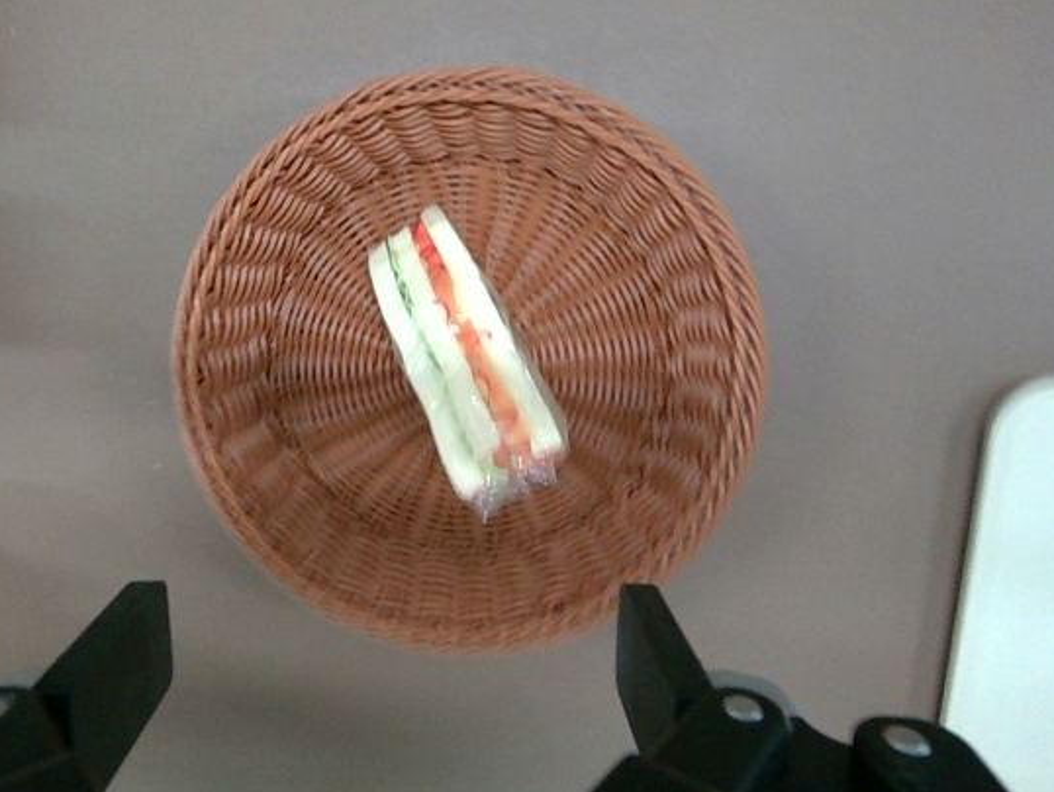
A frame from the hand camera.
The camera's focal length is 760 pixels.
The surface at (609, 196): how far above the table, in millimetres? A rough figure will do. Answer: 22 mm
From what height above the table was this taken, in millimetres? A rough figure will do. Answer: 424 mm
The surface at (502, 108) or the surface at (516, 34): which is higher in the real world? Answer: the surface at (502, 108)
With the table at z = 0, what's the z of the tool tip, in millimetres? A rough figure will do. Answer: 270 mm
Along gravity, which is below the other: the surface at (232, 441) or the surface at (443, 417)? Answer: the surface at (232, 441)
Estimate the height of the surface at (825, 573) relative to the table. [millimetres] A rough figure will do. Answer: 0 mm
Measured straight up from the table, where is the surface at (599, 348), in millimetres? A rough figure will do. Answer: 16 mm
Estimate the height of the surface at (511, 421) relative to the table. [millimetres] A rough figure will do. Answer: 120 mm
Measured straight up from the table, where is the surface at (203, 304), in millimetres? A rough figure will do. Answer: 55 mm
